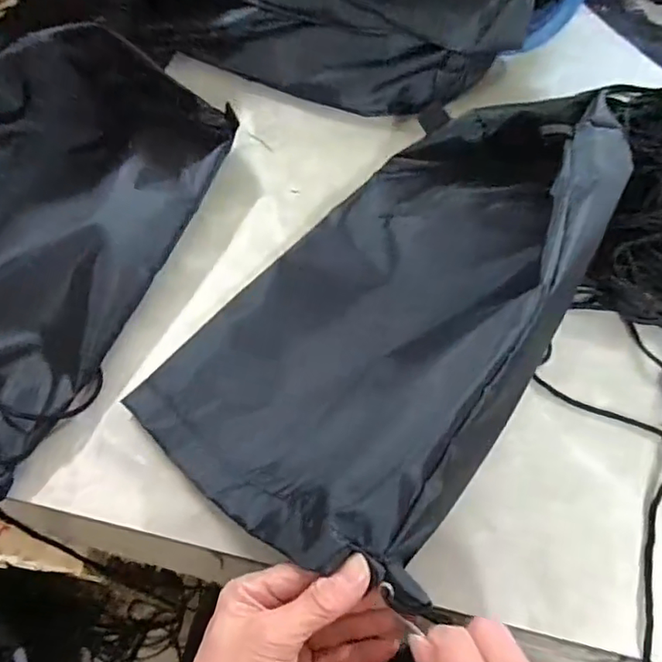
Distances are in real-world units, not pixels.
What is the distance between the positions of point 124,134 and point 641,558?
0.536m

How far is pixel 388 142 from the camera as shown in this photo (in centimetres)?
55.9

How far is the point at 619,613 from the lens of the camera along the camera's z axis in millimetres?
326

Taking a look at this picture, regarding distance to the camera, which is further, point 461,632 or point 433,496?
point 433,496

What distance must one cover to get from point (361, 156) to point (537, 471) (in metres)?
0.339

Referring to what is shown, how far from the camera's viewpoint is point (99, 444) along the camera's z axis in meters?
0.392

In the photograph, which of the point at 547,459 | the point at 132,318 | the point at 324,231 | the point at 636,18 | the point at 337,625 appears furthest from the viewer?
the point at 636,18

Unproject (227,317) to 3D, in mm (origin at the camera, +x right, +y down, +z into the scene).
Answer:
(-85, -11, 448)

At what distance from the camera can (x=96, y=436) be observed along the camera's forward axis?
1.296 feet

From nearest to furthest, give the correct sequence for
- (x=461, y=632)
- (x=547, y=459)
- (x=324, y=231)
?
(x=461, y=632), (x=547, y=459), (x=324, y=231)

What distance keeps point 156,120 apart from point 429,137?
9.99 inches

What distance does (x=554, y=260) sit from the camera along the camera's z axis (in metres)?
0.337

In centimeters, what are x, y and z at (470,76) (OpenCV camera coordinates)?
(14.8, -27.0, 59.4)

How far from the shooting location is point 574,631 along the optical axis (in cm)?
32.2

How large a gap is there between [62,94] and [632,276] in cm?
52.4

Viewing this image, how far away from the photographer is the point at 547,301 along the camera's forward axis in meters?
0.328

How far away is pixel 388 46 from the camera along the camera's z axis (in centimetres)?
57.9

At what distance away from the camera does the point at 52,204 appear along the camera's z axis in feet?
1.640

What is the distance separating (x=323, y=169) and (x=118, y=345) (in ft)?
0.854

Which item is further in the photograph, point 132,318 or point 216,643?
point 132,318

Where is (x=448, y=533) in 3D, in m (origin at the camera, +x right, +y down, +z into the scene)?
(0.078, 0.135, 0.360)

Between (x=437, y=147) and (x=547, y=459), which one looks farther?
(x=437, y=147)

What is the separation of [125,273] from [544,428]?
34.7 cm
